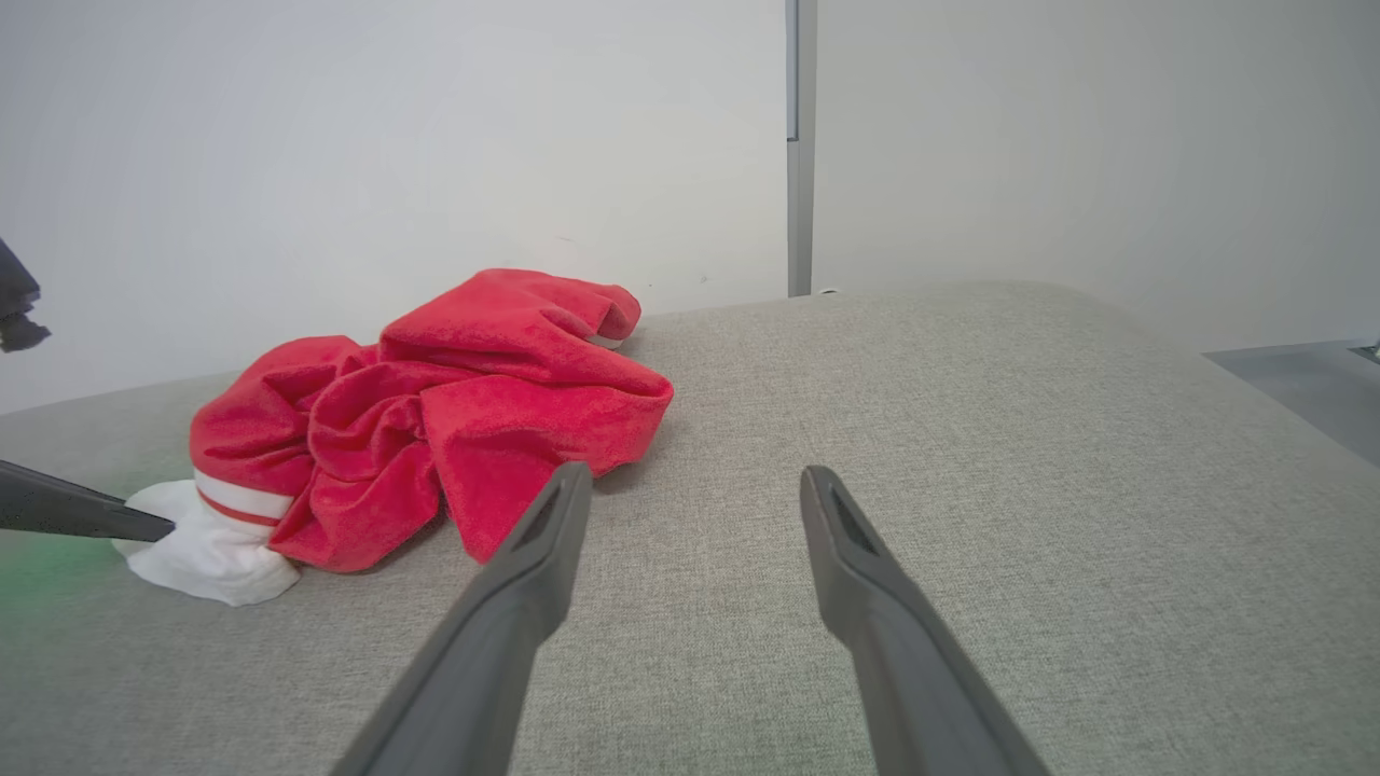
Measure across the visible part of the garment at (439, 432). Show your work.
Real size ~ 17.9 cm
Endpoints: (214, 515), (633, 361)
Apparent size = sqrt((633 - 214)**2 + (515 - 361)**2) = 446 px
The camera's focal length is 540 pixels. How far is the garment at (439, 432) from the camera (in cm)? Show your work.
Distance from the camera = focal length * real size / apparent size = 540 * 17.9 / 446 = 21.7 cm
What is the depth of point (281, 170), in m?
0.543
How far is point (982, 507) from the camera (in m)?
0.222
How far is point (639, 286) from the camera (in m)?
0.631
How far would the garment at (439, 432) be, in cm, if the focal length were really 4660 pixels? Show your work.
Distance from the camera = focal length * real size / apparent size = 4660 * 17.9 / 446 = 187.0 cm
